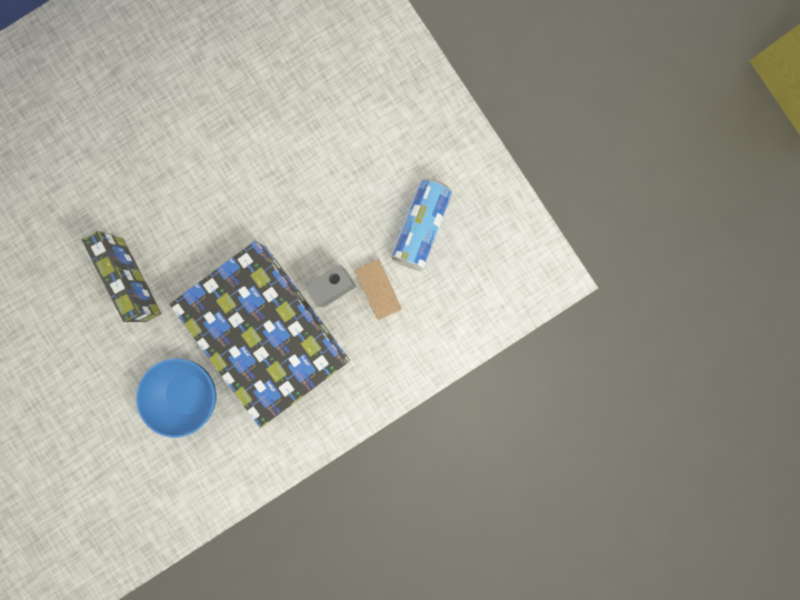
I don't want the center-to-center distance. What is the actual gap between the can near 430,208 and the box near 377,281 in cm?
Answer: approx. 1.8 cm
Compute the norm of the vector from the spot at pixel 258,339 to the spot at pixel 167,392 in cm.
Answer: approx. 19.1 cm
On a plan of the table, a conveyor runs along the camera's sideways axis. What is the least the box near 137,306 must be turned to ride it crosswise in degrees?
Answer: approx. 26°
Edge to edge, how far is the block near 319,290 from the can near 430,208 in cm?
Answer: approx. 6.9 cm
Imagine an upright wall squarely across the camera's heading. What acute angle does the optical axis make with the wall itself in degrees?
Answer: approx. 2°
